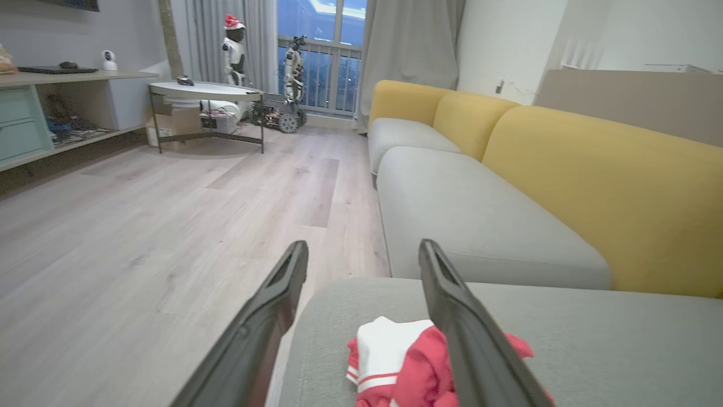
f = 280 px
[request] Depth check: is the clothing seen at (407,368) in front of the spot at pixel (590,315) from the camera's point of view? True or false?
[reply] true
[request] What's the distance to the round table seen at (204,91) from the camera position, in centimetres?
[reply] Somewhere near 193.5 cm.
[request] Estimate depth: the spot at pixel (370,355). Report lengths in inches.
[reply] Approximately 12.4 in.
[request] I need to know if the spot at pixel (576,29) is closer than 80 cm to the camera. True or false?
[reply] false
